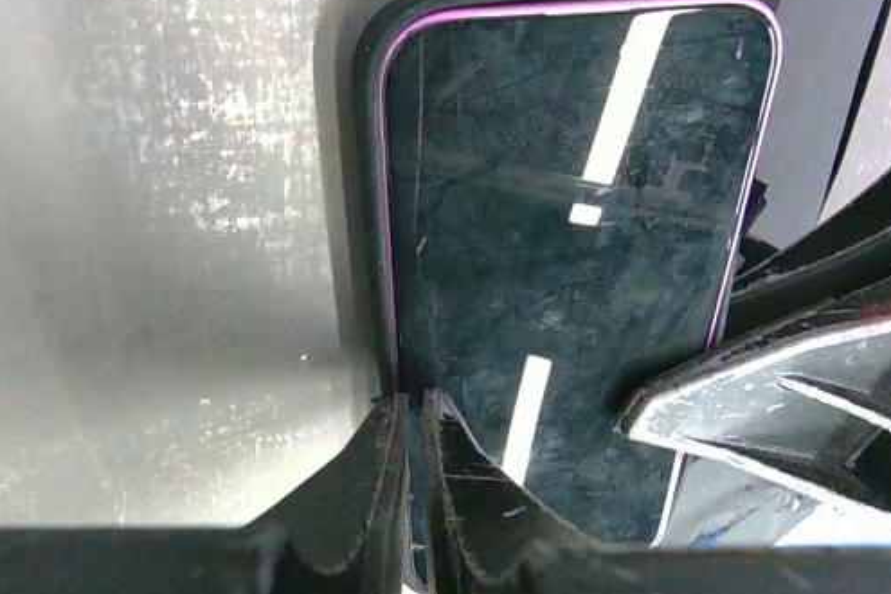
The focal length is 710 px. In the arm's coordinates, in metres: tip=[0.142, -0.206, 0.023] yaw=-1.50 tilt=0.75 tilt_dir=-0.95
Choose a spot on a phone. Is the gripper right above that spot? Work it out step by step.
Phone: pixel (562, 130)
Going straight down, the gripper lands at: (377, 382)
Gap right in the image ≈ 0.023 m
Gap up in the image ≈ 0.058 m
Image right, in the arm's axes = (cos(yaw), sin(yaw)) = (cos(-1.50), sin(-1.50)) = (0.071, -0.997)
Image up, in the arm's axes = (-sin(yaw), cos(yaw)) = (0.997, 0.071)
Move = gap right × image right + gap up × image up = 0.023 × (0.071, -0.997) + 0.058 × (0.997, 0.071) = (0.059, -0.019) m
Goal = tip + move = (0.142, -0.206) + (0.059, -0.019) = (0.201, -0.225) m
Distance to move = √(0.059² + (-0.019)²) = 0.062 m
Lined up (within 0.02 m)? 0.062 ≥ 0.02, so no
